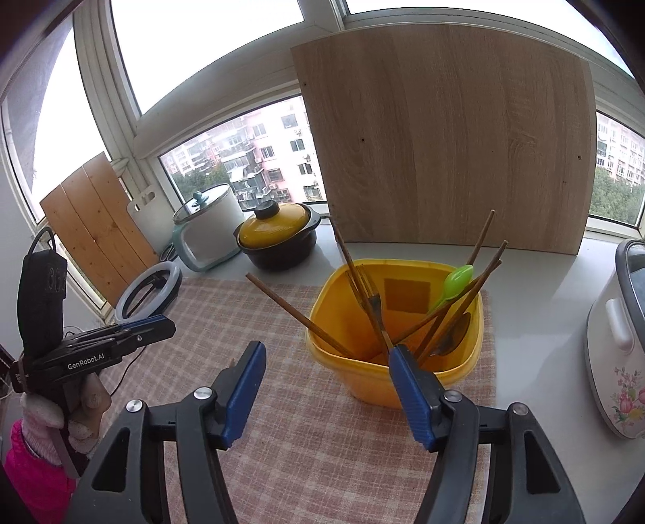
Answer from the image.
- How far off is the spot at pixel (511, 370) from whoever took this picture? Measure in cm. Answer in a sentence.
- Looking through the camera, the spot at pixel (511, 370) is about 24.2 cm away.
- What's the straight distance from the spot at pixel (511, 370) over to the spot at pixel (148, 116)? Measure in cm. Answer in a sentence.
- The spot at pixel (148, 116) lies at a distance from the spot at pixel (511, 370) of about 99.8 cm.
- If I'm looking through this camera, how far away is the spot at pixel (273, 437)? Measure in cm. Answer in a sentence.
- From the lens, the spot at pixel (273, 437) is about 26.7 cm away.
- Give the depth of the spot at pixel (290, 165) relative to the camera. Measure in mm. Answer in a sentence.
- Along the camera's viewing axis, the spot at pixel (290, 165) is 583 mm out.
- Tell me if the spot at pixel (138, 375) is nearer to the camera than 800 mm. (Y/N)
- Y.
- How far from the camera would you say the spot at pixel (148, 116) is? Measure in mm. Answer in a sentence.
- The depth of the spot at pixel (148, 116) is 464 mm.
